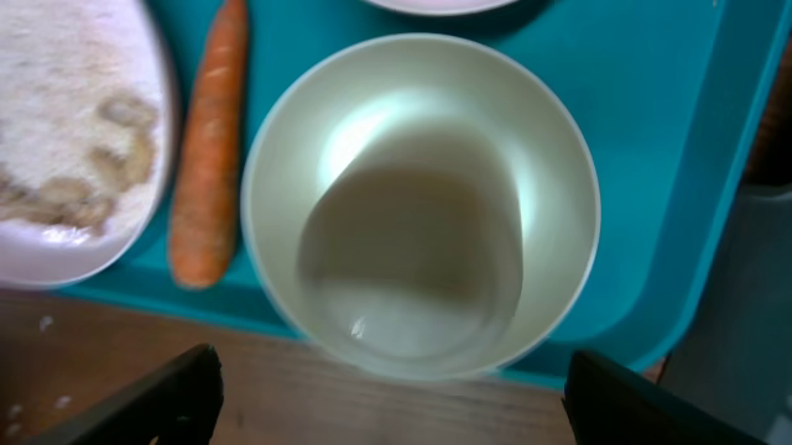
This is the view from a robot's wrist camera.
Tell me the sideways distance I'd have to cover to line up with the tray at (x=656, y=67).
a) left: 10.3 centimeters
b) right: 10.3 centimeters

b

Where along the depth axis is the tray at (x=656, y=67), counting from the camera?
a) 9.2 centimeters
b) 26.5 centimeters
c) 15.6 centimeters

c

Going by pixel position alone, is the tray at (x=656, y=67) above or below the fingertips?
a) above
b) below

a

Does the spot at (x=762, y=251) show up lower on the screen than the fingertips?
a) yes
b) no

b

